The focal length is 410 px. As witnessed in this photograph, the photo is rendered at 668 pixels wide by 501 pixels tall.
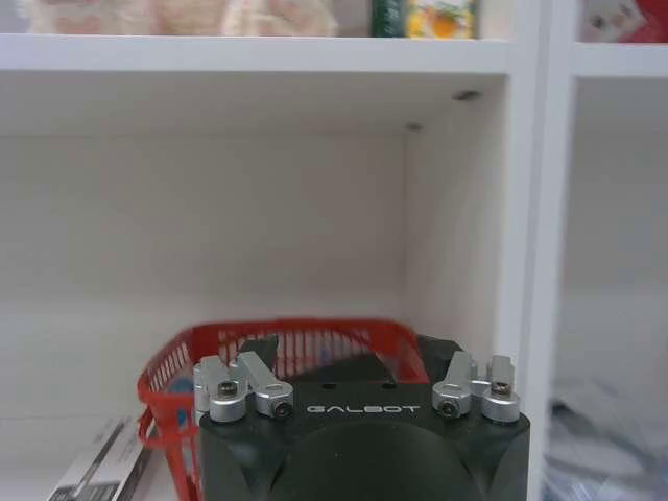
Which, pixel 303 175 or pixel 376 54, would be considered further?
pixel 303 175

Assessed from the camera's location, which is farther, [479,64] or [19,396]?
[19,396]

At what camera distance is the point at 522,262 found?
258 millimetres

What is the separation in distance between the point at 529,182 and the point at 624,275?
411 mm

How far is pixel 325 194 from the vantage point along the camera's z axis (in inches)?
19.12

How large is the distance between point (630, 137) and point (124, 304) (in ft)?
2.151

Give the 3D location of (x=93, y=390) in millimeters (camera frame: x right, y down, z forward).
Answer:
(-293, 172, 503)

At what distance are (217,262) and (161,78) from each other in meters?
0.277

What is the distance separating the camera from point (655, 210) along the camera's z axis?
0.530 metres

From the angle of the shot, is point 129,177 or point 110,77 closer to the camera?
point 110,77

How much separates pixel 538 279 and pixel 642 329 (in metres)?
0.437

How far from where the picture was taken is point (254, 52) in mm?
224

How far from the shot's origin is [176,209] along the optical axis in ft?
1.549

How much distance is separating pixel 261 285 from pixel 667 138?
542mm

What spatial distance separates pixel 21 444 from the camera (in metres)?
0.431

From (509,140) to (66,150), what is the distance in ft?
1.478

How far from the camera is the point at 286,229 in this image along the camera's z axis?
0.489 metres

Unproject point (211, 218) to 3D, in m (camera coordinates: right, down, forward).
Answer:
(-0.138, -0.040, 0.478)

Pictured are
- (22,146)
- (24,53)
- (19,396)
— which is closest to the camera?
(24,53)

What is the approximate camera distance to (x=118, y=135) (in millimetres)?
445

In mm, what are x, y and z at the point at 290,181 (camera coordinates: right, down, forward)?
(-45, -84, 479)

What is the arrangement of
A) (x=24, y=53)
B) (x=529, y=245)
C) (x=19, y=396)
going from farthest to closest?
(x=19, y=396) → (x=529, y=245) → (x=24, y=53)

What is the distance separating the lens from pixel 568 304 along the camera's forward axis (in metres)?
0.546
